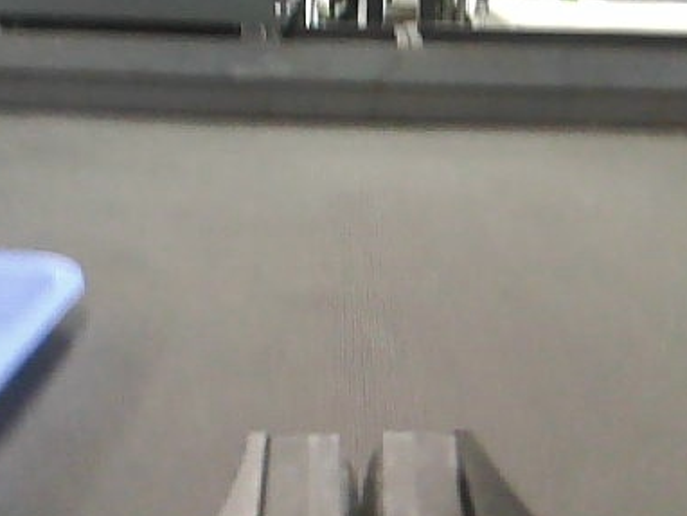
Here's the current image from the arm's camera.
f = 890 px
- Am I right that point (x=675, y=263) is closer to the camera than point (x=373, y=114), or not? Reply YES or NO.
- YES
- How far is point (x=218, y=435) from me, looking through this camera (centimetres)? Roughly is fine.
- 41 centimeters
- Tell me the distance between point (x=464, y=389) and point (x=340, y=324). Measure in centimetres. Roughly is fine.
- 10 centimeters
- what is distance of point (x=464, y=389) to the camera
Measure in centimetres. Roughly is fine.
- 45 centimeters
